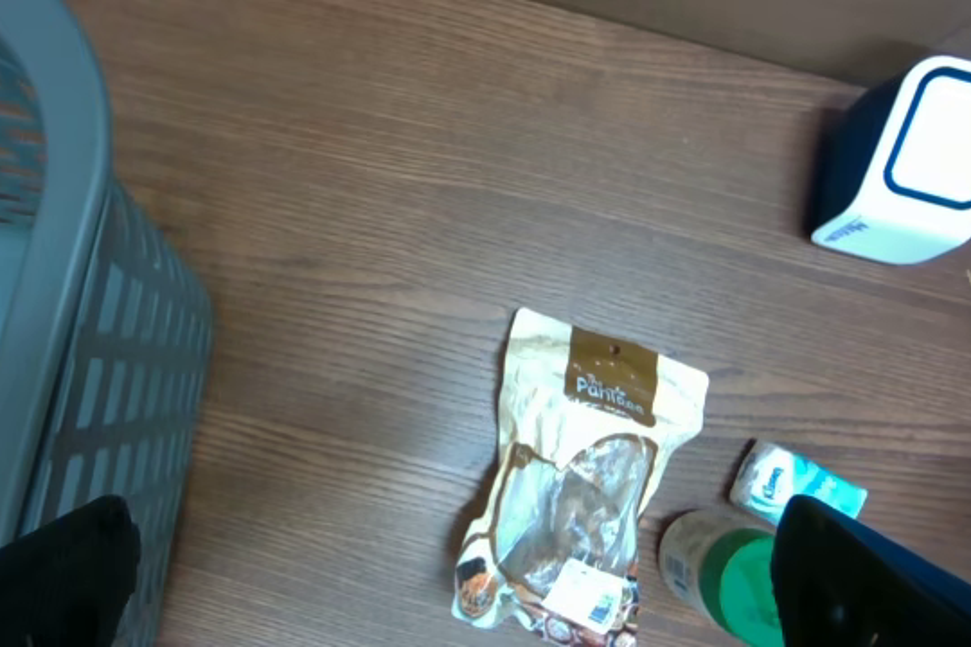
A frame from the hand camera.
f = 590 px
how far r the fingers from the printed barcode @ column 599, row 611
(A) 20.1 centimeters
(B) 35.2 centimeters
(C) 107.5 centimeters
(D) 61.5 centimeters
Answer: B
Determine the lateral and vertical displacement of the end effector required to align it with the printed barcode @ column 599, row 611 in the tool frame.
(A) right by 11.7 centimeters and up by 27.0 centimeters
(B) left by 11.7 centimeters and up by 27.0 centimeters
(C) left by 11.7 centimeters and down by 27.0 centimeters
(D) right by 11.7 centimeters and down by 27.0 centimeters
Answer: D
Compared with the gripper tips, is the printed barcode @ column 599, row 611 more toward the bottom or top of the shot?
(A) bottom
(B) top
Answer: A
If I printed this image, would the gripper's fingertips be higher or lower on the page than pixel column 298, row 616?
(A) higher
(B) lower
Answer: A
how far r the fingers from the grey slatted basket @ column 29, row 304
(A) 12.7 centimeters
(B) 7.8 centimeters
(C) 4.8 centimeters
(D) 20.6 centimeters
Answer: A
